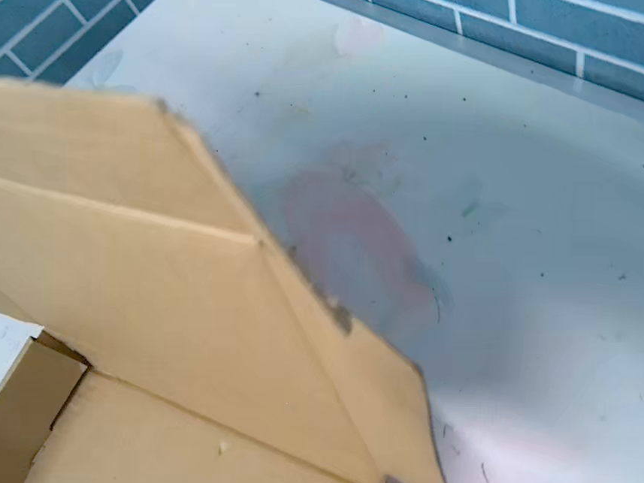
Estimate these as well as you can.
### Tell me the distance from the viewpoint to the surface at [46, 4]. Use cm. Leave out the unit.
67.0

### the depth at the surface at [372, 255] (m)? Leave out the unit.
0.375

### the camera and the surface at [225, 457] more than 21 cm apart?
Yes.

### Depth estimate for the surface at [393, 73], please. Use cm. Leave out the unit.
45.8

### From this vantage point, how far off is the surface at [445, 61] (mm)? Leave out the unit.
441

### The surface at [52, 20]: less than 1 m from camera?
Yes.

